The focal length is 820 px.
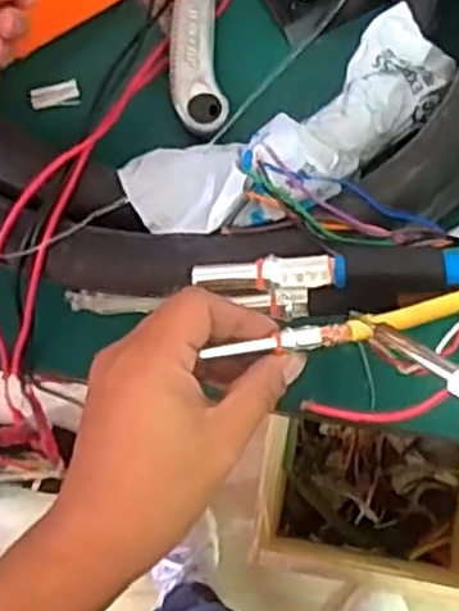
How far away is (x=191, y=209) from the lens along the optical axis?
1.659 ft

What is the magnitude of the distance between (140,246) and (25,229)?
0.069 m

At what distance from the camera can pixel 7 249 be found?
0.494 metres

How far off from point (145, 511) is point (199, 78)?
0.346 meters

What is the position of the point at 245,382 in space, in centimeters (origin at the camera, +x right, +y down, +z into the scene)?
(0.8, 3.4, 36.2)

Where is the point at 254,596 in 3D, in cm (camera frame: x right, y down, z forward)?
(4.3, 47.0, 134.4)

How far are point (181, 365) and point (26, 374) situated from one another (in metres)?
0.257

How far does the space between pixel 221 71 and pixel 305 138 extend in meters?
0.124

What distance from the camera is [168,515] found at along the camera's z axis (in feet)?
1.120

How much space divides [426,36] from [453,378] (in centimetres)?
33.1

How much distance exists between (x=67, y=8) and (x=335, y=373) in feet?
1.088

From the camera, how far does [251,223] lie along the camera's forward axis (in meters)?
0.489

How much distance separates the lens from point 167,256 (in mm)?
487

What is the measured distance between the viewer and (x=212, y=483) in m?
0.348

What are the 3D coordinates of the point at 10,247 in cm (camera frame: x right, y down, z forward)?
(-12.8, -3.5, 49.4)

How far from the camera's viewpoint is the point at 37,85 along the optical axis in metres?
0.617

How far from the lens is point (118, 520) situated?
0.330m

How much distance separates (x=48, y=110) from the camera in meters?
0.618
